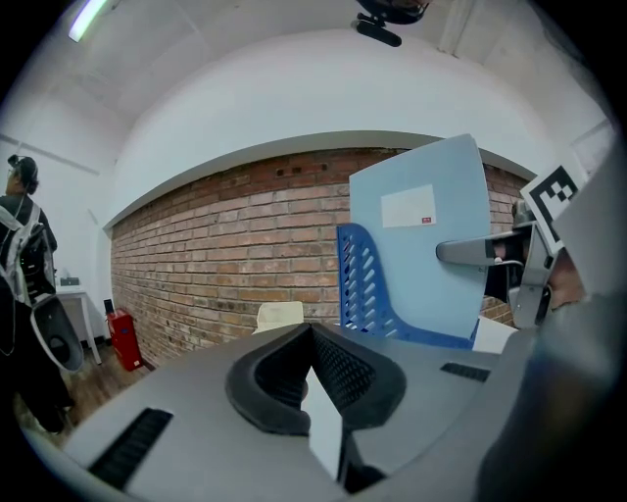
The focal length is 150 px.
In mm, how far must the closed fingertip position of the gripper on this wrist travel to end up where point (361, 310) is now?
180

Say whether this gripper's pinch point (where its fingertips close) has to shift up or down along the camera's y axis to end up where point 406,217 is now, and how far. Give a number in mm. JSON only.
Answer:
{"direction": "up", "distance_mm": 106}

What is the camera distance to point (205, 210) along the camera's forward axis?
0.647m

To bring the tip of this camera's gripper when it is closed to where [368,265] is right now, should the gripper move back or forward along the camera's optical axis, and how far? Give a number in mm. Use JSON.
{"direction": "forward", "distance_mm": 143}

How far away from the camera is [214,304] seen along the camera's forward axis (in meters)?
0.606

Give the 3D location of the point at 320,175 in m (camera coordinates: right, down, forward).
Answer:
(0.033, -0.314, 0.573)

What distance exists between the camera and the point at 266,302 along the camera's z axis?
1.871 ft

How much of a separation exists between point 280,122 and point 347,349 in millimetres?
687

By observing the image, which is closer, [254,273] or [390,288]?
[390,288]

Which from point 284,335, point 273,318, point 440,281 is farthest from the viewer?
point 273,318

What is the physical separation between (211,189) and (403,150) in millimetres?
947

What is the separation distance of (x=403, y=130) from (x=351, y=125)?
0.193m

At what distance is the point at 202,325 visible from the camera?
0.611m

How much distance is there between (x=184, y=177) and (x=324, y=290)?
0.879 m

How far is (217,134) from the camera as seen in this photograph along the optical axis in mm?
500

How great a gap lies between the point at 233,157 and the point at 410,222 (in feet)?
2.230

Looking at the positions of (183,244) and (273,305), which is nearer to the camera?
(273,305)

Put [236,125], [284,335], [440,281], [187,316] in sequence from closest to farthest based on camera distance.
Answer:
[284,335] < [440,281] < [236,125] < [187,316]

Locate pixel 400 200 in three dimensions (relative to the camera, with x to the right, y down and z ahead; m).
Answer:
(0.138, -0.081, 0.208)

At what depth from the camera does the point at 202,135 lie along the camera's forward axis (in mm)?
516

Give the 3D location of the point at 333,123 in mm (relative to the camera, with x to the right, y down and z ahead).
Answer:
(73, -460, 427)

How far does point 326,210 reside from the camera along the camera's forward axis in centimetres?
56.2

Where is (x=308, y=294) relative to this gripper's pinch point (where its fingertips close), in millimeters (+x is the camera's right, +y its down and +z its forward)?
(-27, 112, 442)

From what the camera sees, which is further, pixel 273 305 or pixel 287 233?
pixel 287 233

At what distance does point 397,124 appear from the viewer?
0.395m

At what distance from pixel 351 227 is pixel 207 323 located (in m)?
0.796

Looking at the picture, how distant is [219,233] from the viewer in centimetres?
62.4
